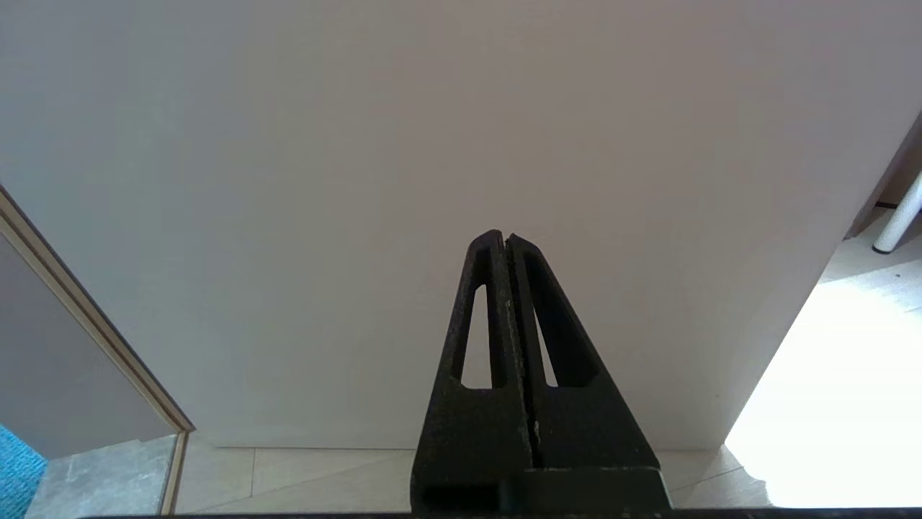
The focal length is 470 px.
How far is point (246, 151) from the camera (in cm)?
46.8
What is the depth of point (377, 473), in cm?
85.6
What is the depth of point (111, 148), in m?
0.473
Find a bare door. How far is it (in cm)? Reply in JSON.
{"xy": [431, 144], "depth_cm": 45.4}
